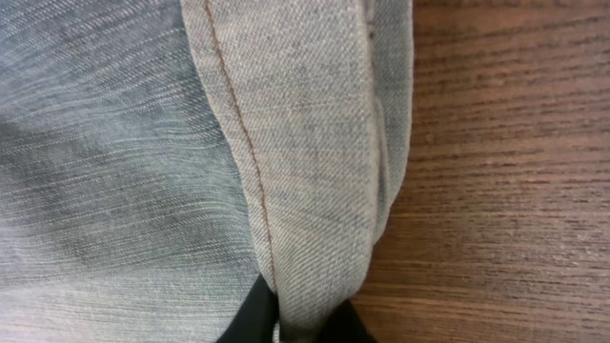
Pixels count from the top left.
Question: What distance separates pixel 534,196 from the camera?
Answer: ~7.2cm.

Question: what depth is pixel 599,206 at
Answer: ~7.0cm.

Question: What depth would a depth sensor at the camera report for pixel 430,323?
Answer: ~9.0cm.

